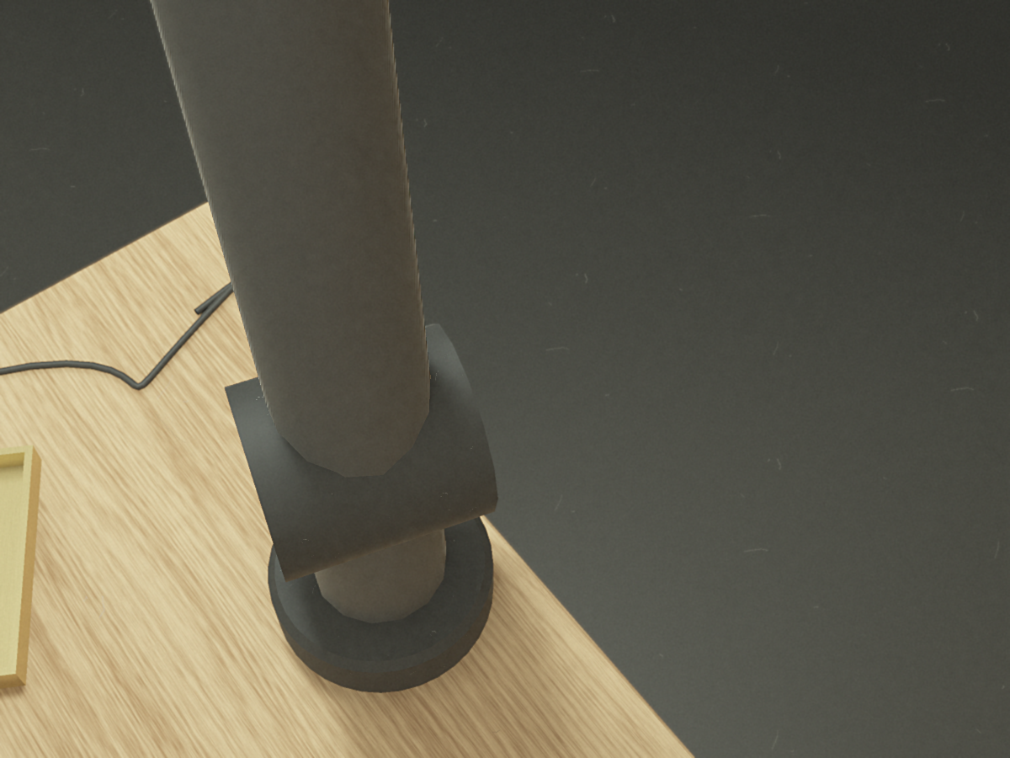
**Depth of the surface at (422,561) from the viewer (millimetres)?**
574mm

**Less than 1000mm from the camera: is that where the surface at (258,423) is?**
Yes

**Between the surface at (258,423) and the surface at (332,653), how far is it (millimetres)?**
153mm

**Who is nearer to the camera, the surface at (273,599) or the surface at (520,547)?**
The surface at (273,599)

